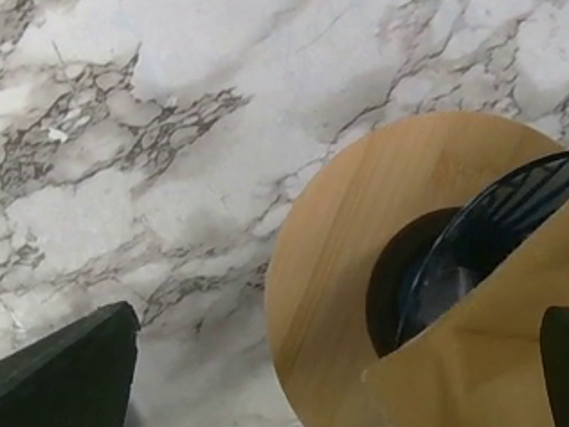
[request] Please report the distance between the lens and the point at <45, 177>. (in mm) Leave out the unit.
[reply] 350
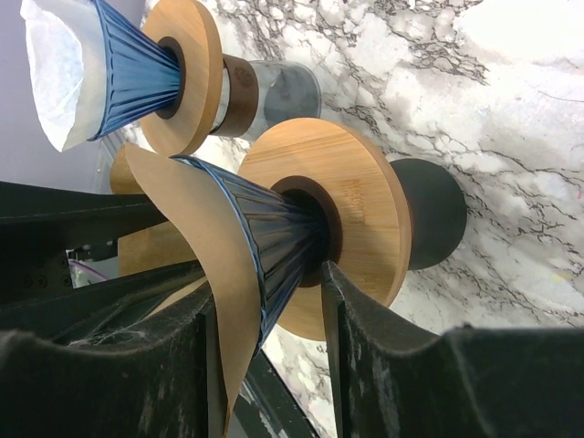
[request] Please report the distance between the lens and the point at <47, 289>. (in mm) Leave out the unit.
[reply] 166
